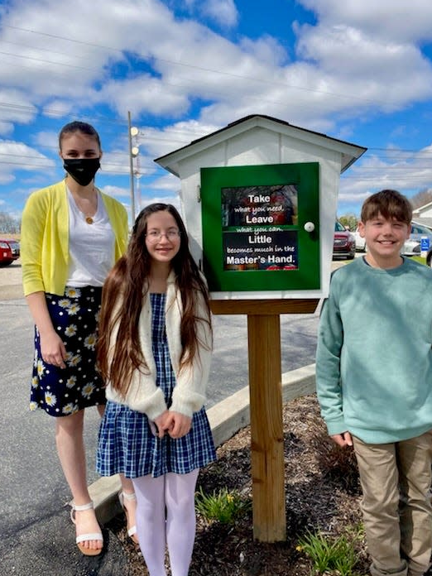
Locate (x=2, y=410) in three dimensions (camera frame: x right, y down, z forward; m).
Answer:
(-1.74, 1.00, 3.84)

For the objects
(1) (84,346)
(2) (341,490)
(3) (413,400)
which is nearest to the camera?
(3) (413,400)

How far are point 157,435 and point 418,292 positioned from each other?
112 cm

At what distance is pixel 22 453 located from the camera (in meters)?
3.11

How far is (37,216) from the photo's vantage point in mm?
1977

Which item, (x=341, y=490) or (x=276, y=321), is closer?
(x=276, y=321)

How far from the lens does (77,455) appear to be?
223 centimetres

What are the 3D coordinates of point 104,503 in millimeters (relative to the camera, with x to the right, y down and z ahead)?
(-556, 1076, 2362)

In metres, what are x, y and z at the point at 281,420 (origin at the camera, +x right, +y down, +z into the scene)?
(0.29, 0.59, 2.09)

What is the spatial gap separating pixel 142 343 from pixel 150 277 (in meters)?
0.26

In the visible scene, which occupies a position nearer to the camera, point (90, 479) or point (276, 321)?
point (276, 321)

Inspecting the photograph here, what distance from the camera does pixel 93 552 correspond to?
6.99 feet

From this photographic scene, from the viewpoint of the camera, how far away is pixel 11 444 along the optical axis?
324 centimetres

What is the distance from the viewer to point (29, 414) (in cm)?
378

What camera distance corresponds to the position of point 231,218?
1895 mm

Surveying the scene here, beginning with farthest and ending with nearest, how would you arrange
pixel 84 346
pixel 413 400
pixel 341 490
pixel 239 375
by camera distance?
pixel 239 375
pixel 341 490
pixel 84 346
pixel 413 400

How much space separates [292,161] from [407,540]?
156 centimetres

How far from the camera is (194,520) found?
6.26 ft

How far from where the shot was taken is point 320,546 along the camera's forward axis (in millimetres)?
1976

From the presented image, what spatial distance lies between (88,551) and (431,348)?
5.67 feet

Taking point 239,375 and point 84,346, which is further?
point 239,375

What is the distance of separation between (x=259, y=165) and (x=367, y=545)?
5.15 feet

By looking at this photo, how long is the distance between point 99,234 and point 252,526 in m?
1.54
